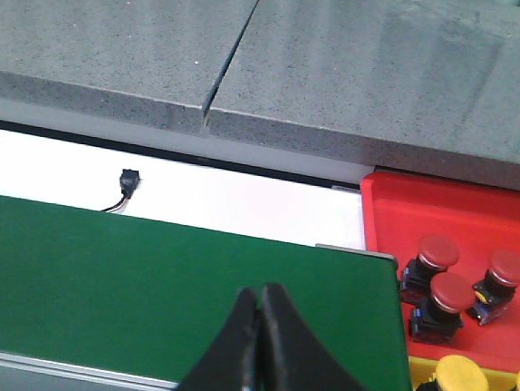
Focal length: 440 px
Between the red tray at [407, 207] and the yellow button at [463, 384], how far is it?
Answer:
Approx. 27.1 centimeters.
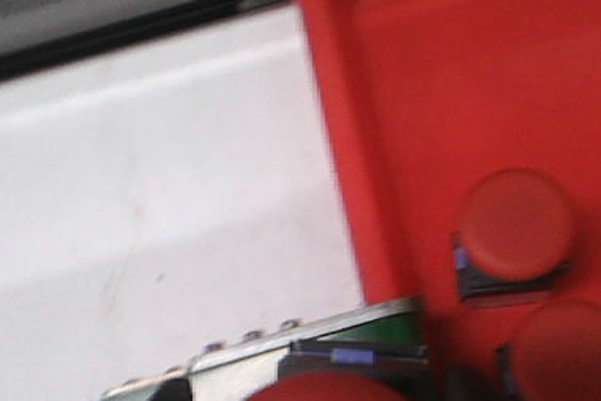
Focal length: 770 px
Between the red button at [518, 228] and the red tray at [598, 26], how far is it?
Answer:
Approx. 14.0 centimeters.
